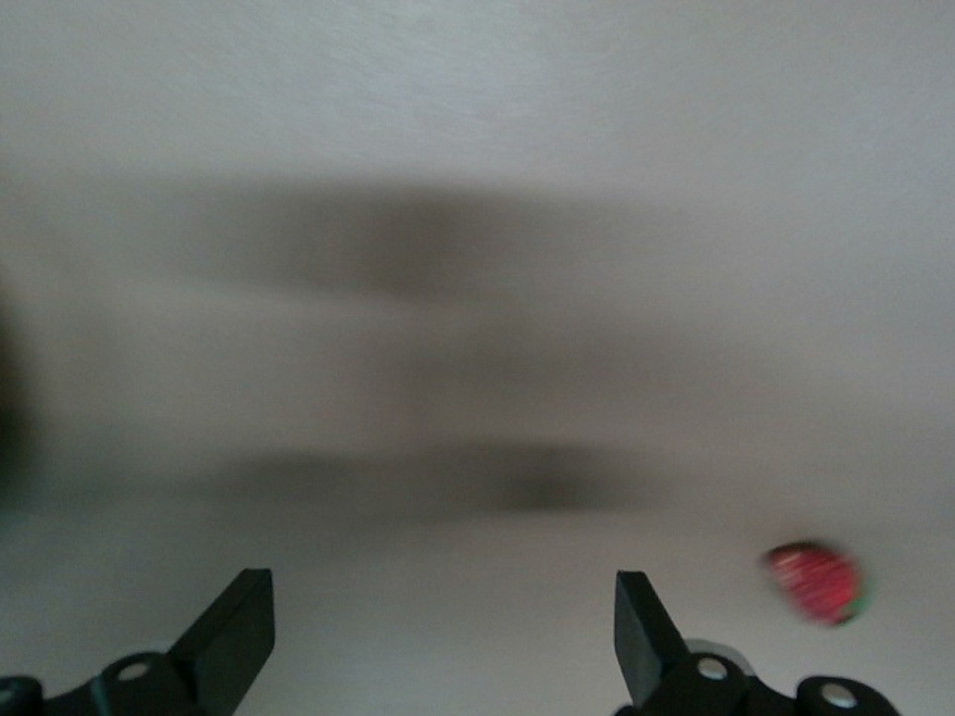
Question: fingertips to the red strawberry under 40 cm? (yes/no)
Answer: Yes

